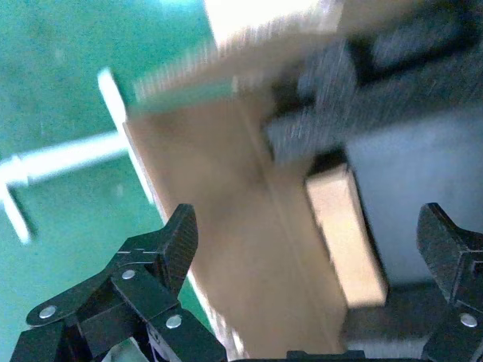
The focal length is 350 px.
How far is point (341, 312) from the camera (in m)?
0.438
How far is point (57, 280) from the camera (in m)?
1.965
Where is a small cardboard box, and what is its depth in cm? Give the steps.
Position in the image: (347, 239)
Edges: (326, 245), (367, 232)
Apparent size = sqrt((367 - 326)^2 + (245 - 232)^2) = 43 px
True size ≈ 5.3 cm
Depth = focal length * true size / apparent size = 350 * 5.3 / 43 = 43.1 cm
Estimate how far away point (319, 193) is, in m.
0.414
